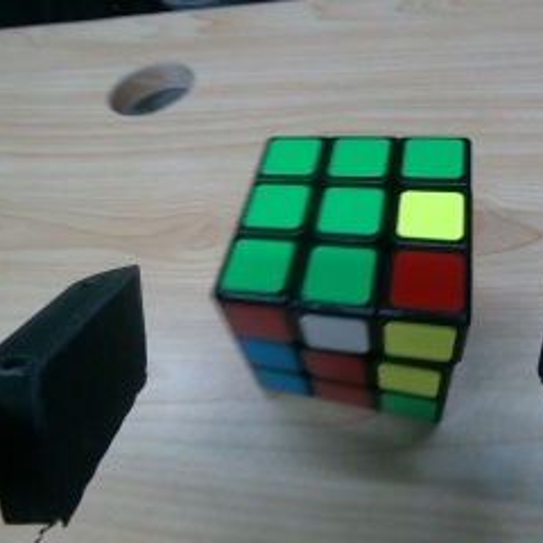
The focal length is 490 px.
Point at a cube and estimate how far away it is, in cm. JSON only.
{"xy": [342, 288], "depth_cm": 10.6}
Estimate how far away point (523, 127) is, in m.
0.204
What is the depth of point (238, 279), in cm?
11.3
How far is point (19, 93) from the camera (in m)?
0.296
